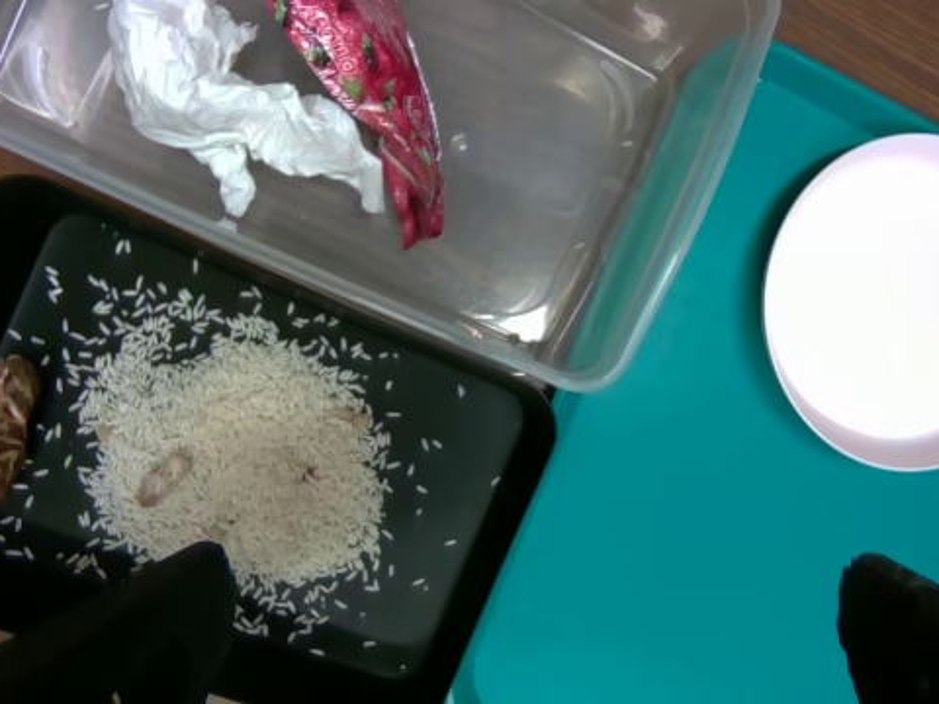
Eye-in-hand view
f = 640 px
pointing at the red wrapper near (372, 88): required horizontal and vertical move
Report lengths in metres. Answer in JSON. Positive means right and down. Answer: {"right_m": -0.076, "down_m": -0.054}
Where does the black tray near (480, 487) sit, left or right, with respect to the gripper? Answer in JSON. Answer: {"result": "left"}
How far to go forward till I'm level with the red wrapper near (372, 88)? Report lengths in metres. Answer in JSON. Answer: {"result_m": 0.239}
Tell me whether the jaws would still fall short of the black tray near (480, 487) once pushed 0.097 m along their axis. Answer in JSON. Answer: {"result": true}
